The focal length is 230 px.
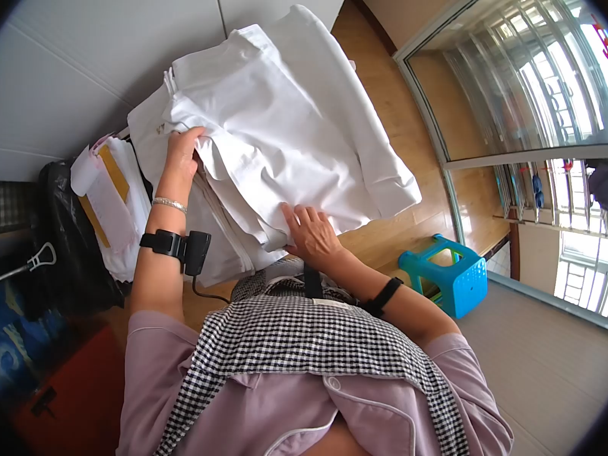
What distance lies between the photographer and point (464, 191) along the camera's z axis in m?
1.560

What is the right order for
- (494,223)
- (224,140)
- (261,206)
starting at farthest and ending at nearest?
(494,223), (261,206), (224,140)

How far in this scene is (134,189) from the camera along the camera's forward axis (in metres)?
0.449

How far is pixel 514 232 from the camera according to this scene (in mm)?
1544

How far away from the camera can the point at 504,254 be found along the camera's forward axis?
1.649 meters

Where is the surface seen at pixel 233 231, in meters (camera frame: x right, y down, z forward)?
(-0.156, 0.007, 0.497)

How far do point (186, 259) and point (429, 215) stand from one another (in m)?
1.570

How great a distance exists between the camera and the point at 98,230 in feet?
1.416

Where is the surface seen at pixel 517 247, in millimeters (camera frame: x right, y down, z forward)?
(2024, 217, 1500)

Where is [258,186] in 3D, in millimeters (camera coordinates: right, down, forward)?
(-89, -81, 442)

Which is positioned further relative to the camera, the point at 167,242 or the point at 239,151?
the point at 239,151

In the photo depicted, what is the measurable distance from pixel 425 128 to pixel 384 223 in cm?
75.8

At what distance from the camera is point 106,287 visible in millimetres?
474

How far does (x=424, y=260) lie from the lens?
1.290 m

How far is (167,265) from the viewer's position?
296mm

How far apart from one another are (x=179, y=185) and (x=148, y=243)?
0.349ft

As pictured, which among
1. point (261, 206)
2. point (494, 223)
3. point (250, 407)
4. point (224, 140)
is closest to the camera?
point (250, 407)

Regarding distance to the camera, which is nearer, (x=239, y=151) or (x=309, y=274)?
(x=239, y=151)

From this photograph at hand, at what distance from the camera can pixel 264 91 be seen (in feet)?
1.348

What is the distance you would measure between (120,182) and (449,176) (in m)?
1.809

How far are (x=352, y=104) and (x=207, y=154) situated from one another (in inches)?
12.06

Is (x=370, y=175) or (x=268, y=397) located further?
(x=370, y=175)

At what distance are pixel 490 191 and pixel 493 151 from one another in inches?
13.32
